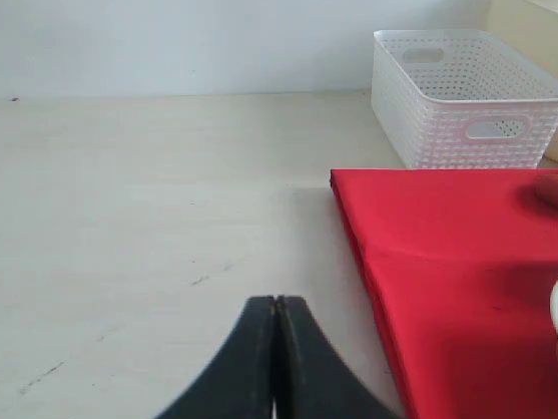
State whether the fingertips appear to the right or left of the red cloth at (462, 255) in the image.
left
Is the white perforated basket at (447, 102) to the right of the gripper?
yep
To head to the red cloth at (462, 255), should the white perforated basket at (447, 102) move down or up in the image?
down
